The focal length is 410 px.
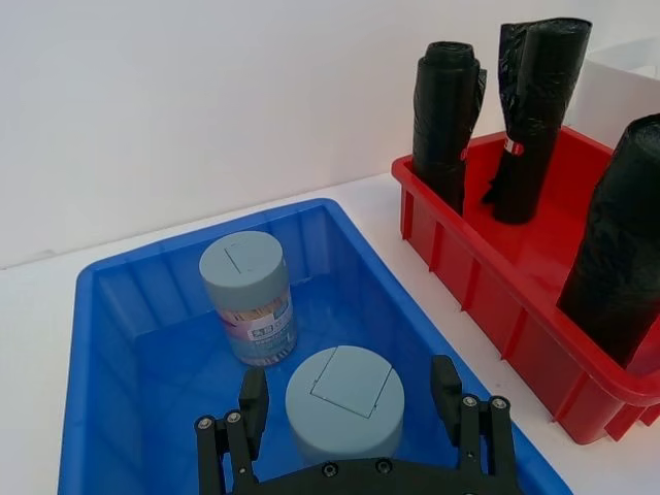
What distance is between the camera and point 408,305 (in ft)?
0.713

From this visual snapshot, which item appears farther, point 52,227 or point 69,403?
point 52,227

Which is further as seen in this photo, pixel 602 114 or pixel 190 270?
pixel 602 114

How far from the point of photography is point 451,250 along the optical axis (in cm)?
29.7

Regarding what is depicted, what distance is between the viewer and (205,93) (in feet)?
1.138

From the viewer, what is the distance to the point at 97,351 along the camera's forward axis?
212 mm

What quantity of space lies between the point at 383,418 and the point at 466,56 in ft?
0.736

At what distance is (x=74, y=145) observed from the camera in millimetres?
332

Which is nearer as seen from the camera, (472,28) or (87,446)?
(87,446)

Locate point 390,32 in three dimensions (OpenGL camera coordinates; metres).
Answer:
(0.054, 0.194, -0.375)

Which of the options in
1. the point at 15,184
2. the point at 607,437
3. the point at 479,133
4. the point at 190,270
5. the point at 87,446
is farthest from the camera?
the point at 479,133

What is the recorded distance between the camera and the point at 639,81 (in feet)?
1.106

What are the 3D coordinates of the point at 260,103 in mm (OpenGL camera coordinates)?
(-65, 126, -370)

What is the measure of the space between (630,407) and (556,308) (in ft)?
0.197

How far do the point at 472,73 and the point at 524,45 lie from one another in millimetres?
65

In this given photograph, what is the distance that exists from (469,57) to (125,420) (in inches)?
11.69

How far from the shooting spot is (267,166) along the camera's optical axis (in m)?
0.409

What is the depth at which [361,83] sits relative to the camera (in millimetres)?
393

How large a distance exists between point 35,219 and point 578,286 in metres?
0.413

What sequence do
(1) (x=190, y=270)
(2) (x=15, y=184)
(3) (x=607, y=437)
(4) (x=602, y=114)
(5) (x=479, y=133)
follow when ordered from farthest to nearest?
(5) (x=479, y=133), (4) (x=602, y=114), (2) (x=15, y=184), (1) (x=190, y=270), (3) (x=607, y=437)

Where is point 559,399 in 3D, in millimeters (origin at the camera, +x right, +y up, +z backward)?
(128, -88, -226)

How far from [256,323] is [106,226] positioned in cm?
23.1

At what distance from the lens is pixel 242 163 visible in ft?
1.302
